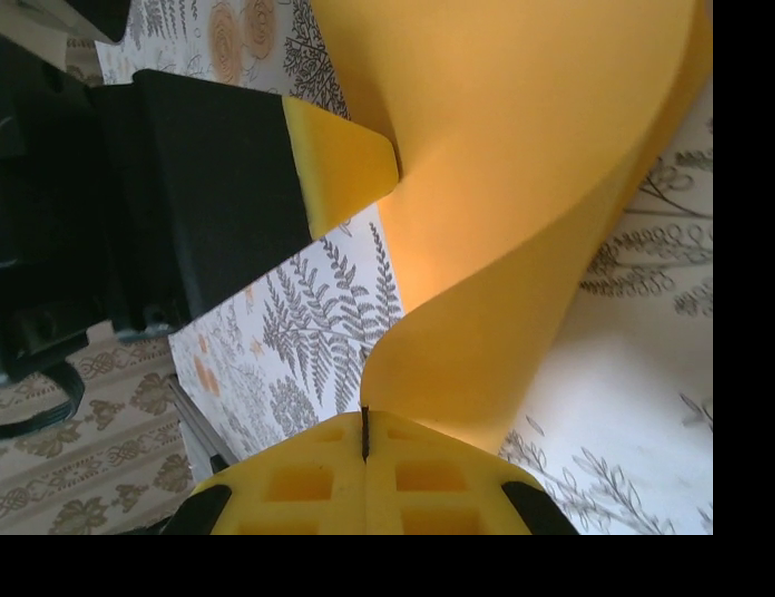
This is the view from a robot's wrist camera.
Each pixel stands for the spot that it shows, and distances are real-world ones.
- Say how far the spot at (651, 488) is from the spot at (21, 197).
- 0.143 meters
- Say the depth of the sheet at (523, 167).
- 0.097 meters
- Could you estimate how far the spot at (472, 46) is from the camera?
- 0.100 meters
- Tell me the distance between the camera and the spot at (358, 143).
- 0.116 meters
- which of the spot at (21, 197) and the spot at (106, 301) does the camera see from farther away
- the spot at (106, 301)
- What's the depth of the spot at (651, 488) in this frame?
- 0.094 meters
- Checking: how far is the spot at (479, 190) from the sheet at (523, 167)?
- 0.014 meters
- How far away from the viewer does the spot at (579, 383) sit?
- 0.102 meters
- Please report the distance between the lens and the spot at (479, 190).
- 0.109 meters
